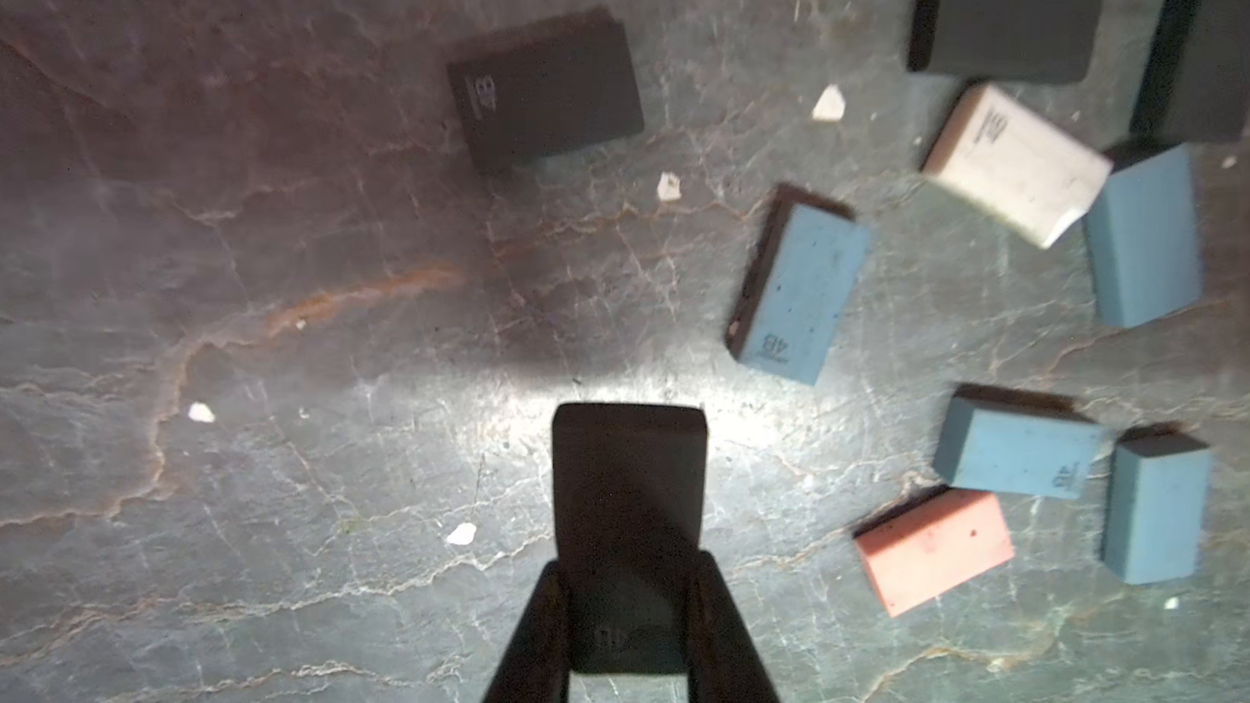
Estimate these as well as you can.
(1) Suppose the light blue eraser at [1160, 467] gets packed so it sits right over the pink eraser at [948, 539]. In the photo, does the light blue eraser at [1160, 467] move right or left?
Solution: Left.
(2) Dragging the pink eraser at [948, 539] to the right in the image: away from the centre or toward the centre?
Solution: Away from the centre.
